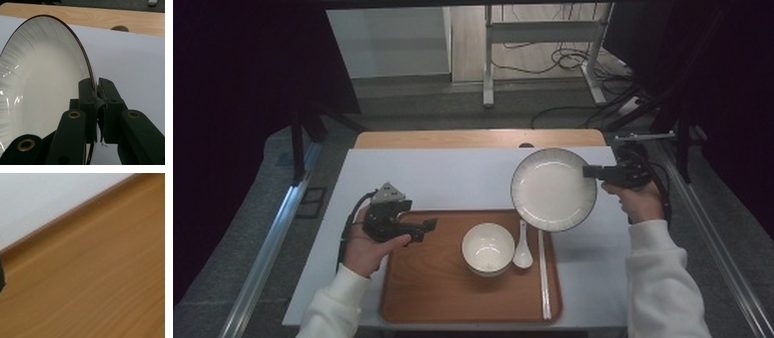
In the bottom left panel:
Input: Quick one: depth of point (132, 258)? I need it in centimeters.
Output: 24.1 cm
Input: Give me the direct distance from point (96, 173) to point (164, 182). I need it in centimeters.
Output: 5.3 cm
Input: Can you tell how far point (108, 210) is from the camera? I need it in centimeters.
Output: 25.8 cm
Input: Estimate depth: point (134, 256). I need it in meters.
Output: 0.241 m
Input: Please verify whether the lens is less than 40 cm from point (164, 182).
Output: yes
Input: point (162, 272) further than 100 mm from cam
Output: yes
